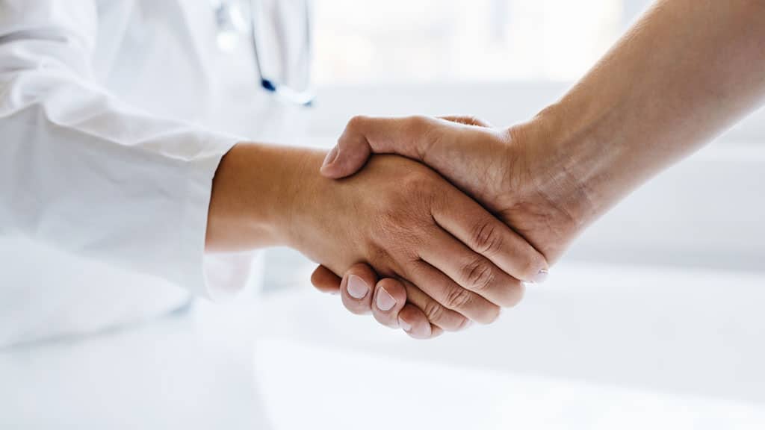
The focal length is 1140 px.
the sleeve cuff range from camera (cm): 66
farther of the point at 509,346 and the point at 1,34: point at 509,346
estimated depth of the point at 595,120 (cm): 63
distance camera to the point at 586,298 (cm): 87
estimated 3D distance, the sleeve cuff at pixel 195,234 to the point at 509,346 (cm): 31
